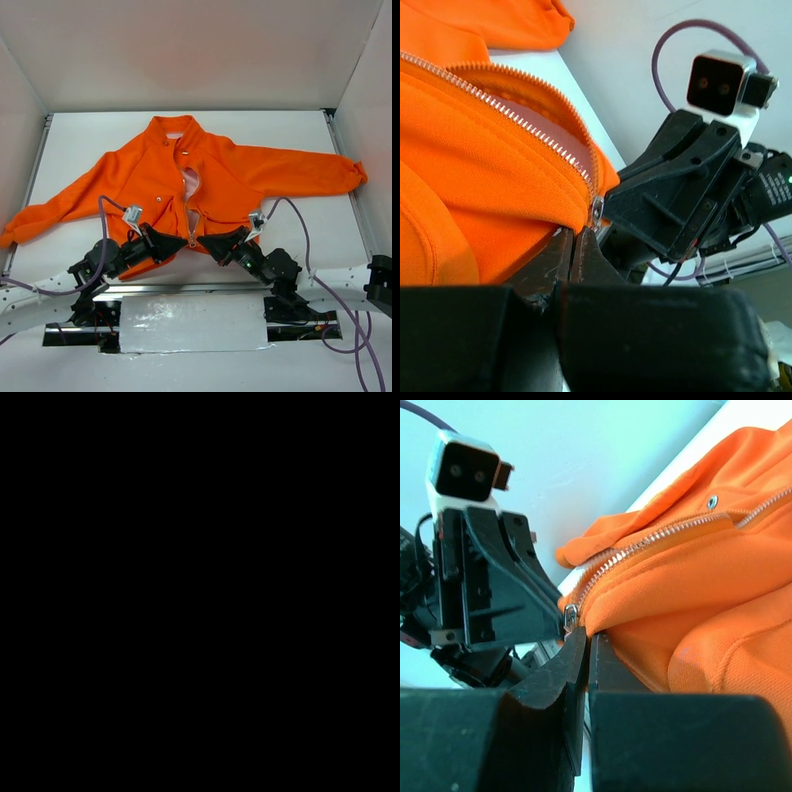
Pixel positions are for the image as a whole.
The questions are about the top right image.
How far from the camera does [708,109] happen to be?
0.264m

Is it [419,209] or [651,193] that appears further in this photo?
[651,193]

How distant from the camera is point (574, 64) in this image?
2.462 ft

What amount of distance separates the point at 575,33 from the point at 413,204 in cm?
70.4

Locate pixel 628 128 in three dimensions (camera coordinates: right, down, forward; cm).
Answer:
(7.6, -16.0, 75.7)

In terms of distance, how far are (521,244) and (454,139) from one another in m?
0.054

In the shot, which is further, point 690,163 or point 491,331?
point 690,163

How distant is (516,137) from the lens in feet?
0.453

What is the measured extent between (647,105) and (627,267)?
1.279ft

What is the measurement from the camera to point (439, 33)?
366 millimetres

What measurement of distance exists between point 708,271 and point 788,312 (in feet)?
8.026

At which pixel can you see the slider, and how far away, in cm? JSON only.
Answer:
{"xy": [596, 209], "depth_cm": 15.5}

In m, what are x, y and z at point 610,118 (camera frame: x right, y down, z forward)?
(0.034, -0.185, 0.765)

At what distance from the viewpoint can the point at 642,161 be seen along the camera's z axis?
8.09 inches

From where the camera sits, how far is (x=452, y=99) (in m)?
0.135

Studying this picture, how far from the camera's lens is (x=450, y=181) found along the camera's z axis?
0.459ft

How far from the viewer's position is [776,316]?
263.2cm

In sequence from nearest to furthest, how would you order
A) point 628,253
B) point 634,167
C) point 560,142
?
1. point 560,142
2. point 634,167
3. point 628,253
